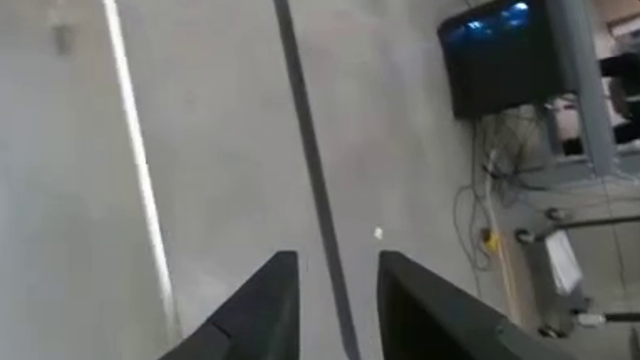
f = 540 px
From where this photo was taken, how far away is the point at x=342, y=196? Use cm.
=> 171.7 cm.
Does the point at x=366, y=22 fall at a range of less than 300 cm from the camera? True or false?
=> True.
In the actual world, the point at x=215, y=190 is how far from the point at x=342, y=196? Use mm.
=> 516 mm.
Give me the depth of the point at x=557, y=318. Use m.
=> 2.923 m.
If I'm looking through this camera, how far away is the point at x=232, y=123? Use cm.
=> 140.4 cm.
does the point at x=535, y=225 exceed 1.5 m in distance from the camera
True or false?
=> True.
